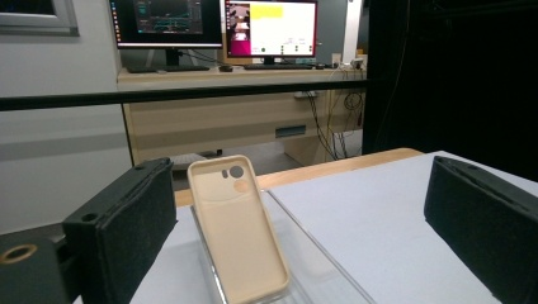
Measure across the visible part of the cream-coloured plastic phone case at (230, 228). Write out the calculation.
Real span ≈ 7.4 cm
Endpoints: (206, 237), (268, 216)
Span in pixels = √((268 - 206)² + (237 - 216)²) = 65 px
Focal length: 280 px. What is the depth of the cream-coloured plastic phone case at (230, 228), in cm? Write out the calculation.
Depth = focal length × real span / span in pixels = 280 × 7.4 / 65 = 31.9 cm
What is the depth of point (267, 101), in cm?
160.1
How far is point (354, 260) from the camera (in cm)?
33.7
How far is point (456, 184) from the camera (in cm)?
7.9
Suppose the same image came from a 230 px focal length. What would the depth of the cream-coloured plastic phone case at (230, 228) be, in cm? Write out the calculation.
Depth = focal length × real span / span in pixels = 230 × 7.4 / 65 = 26.2 cm
